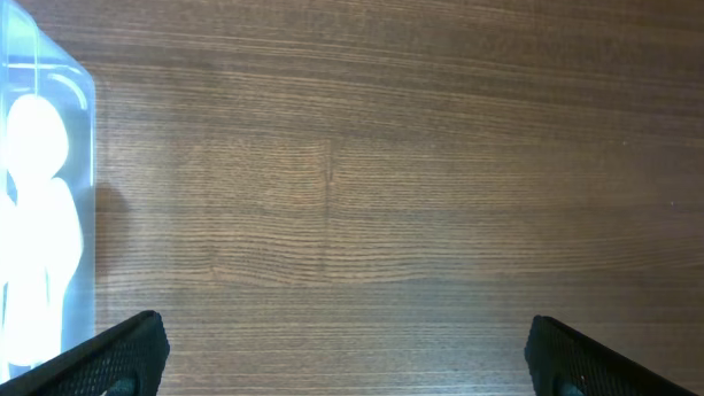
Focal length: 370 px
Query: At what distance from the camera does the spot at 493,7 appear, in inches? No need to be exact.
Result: approximately 12 inches
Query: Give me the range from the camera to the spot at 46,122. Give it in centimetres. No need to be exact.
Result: approximately 22 centimetres
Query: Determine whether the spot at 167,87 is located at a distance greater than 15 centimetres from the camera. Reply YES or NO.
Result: YES
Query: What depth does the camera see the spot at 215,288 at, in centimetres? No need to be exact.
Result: approximately 24 centimetres
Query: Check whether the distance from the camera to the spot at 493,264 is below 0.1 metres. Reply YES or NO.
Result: NO
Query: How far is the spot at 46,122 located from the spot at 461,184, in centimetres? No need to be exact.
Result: approximately 27 centimetres
